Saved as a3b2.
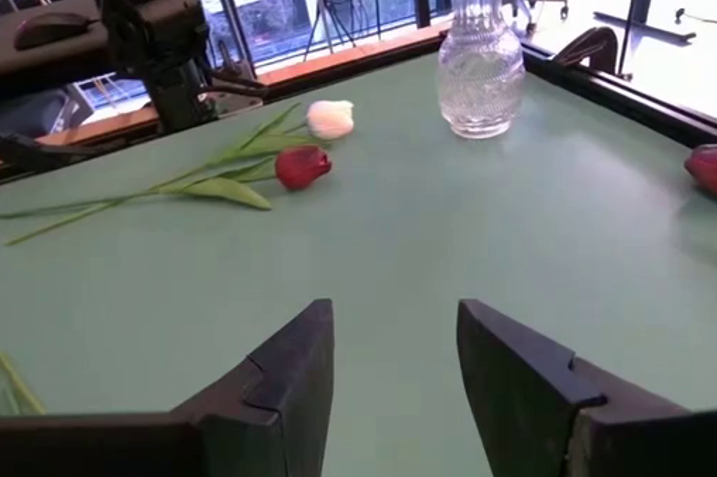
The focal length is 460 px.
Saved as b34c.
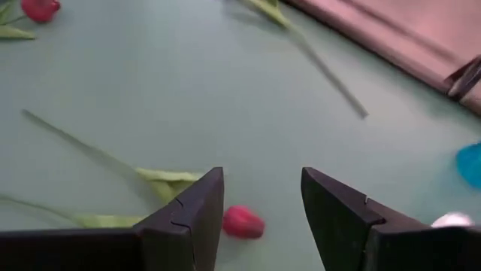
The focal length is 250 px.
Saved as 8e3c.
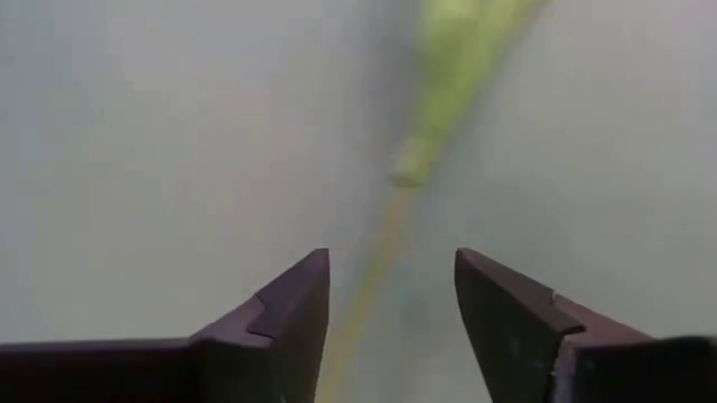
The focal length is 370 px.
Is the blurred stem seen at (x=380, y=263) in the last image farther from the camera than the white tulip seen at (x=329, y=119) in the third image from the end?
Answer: no
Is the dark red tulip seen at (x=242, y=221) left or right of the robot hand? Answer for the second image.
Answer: left
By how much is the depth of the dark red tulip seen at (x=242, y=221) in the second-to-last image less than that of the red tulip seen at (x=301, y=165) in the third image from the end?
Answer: 12.1 centimetres
